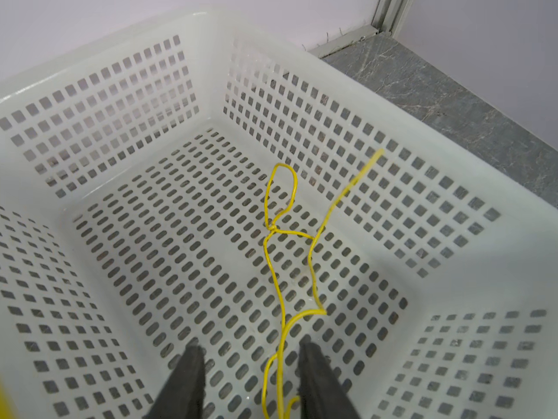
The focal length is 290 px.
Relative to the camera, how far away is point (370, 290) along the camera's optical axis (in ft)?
0.838

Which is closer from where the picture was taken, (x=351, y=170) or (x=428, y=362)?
(x=428, y=362)

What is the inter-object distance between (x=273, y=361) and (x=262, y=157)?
0.573 ft

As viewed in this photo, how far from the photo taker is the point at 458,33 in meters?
0.431

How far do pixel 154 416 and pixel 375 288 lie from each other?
22.0 cm

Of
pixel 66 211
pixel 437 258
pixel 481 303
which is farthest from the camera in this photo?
pixel 66 211

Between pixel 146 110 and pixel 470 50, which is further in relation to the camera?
pixel 470 50

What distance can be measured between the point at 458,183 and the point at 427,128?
39 millimetres

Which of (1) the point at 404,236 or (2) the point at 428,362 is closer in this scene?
(2) the point at 428,362

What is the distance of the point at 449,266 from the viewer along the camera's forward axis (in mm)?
226

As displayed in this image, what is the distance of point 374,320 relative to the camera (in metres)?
0.247

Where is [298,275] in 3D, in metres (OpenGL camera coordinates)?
(0.015, -0.052, -0.254)

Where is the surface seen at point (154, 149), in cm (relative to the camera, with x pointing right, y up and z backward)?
(-13.4, 6.0, -29.5)

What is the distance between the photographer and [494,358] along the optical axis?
0.163 meters

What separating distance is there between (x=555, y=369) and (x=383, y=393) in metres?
0.092

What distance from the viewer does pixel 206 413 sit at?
19.9 cm

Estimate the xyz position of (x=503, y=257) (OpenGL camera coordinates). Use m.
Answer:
(0.136, -0.027, -0.197)

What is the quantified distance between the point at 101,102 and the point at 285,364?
252mm

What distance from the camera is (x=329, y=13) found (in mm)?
433

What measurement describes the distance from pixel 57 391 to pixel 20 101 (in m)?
0.192

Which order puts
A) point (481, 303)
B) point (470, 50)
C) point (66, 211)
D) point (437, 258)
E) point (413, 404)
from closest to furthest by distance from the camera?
point (413, 404) < point (481, 303) < point (437, 258) < point (66, 211) < point (470, 50)

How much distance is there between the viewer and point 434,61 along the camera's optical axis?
471 millimetres

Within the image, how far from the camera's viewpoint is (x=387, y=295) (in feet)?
0.836
